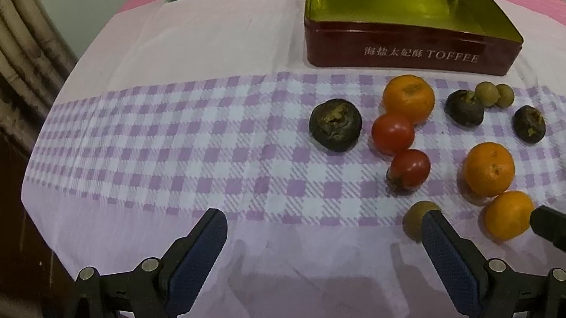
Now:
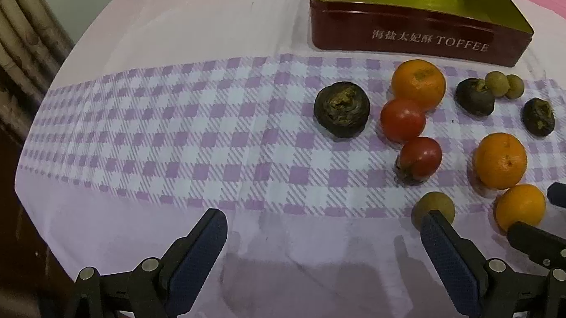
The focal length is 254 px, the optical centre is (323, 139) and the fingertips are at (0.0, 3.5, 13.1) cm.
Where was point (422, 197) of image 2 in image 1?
[412, 206]
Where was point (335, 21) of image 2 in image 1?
[328, 39]
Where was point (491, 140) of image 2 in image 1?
[479, 150]
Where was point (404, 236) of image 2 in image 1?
[397, 242]
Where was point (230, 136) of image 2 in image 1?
[231, 151]
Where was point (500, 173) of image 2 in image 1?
[488, 181]
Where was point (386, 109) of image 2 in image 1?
[377, 124]
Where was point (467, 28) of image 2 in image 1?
[457, 41]
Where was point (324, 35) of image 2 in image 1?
[318, 53]
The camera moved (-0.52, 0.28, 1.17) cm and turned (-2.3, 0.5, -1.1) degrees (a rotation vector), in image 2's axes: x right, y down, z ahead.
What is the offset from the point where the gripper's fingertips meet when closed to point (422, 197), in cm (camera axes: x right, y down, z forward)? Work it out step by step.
Match in image 1: (412, 206)
Lens distortion: small
Corrected for the turn = (412, 206) rotated by (2.3, -0.5, 1.1) degrees = (407, 197)
Parallax in x = 407 - 422 = -15 px
Pixels from centre = 407 - 323 = 84 px
Depth = (focal length * move right - pixels from centre * move ahead) / parallax = (254 * (-0.52) - 84 * 1.17) / (-15) = (-132.08 - 98.28) / (-15) = -230.36 / (-15) = 15.4 cm
Right of the camera ≈ 6.4 cm
Down from the camera ≈ 3.8 cm
From the fingertips = (right, down, depth) - fingertips = (6.4, 3.8, 15.4) - (0.0, 3.5, 13.1) = (6.4, 0.3, 2.3) cm
Is that point where the fingertips would close? no
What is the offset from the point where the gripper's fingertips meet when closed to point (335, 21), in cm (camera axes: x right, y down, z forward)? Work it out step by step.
Match in image 1: (328, 39)
Lens distortion: small
Corrected for the turn = (328, 39) rotated by (2.3, -0.5, 1.1) degrees = (328, 27)
Parallax in x = 328 - 335 = -7 px, too small to triangulate
Estimated depth ≈ 19.4 cm
Right of the camera ≈ 1.0 cm
Down from the camera ≈ -9.8 cm
From the fingertips = (right, down, depth) - fingertips = (1.0, -9.8, 19.4) - (0.0, 3.5, 13.1) = (1.0, -13.3, 6.3) cm
Is that point where the fingertips would close? no
